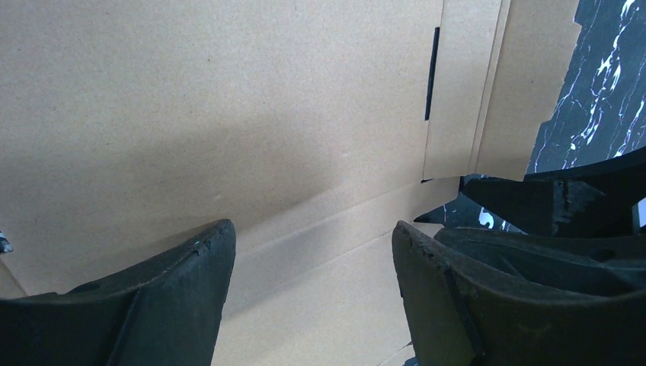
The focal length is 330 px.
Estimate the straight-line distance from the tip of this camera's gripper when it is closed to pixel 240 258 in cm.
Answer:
4.0

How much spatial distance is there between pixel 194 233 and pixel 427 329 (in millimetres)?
99

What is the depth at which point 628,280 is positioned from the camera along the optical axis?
133mm

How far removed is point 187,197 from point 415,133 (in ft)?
0.417

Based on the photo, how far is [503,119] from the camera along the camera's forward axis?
0.190 meters

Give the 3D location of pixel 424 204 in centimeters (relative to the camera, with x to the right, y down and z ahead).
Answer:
(7.3, 1.3, 22.3)

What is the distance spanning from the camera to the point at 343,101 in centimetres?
15.4

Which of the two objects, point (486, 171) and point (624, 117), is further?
point (624, 117)

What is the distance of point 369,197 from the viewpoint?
191 millimetres

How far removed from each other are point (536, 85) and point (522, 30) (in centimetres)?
3.0

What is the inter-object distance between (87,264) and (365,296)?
16.9 centimetres

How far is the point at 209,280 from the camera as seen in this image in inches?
4.46

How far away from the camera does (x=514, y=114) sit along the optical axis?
0.185 metres

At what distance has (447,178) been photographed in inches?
8.84

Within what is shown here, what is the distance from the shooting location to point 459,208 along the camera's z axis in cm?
25.1

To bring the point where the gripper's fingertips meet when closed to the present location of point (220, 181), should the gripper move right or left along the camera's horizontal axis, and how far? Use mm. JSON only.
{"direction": "left", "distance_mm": 38}

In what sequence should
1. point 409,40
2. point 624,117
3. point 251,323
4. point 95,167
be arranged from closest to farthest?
point 95,167 → point 409,40 → point 251,323 → point 624,117

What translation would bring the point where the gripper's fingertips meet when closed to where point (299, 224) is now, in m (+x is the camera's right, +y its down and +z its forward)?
(-0.007, 0.002, 0.022)

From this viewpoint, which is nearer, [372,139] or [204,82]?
[204,82]

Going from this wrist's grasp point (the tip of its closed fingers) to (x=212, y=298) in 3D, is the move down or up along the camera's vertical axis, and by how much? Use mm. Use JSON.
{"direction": "down", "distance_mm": 22}

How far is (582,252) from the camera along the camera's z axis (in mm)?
147

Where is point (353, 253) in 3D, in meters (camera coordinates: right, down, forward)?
(0.022, 0.042, 0.205)

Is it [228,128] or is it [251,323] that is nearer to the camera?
[228,128]

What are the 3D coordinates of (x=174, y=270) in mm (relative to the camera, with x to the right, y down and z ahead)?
(-38, 22, 88)

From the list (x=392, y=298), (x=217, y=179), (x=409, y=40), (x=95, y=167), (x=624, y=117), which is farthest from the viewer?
(x=624, y=117)

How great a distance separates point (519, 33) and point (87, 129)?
0.658 ft

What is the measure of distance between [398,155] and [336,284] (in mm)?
89
